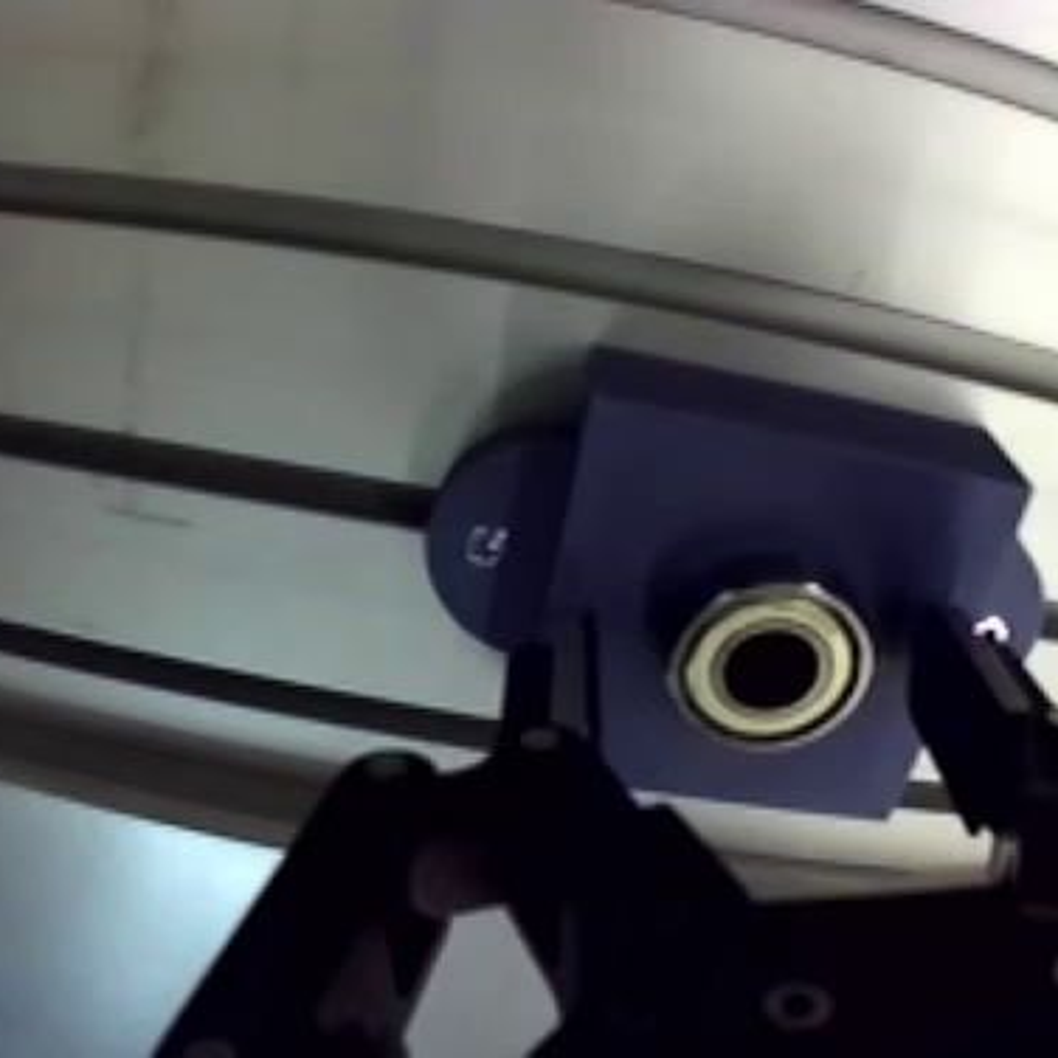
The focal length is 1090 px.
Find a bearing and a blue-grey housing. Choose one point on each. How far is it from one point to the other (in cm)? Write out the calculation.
Bearing: at (772, 662), depth ≈ 17.5 cm
Blue-grey housing: at (792, 521), depth ≈ 17.0 cm
Offset in the image plane ≈ 2.3 cm
Depth offset = 17.5 - 17.0 = 0.5 cm
Straight-line distance = √(offset in the image plane² + depth offset²) = √(2.3² + 0.5²) = 2.4 cm
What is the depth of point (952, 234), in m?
0.171
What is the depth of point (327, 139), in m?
0.166
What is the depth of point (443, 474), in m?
0.195
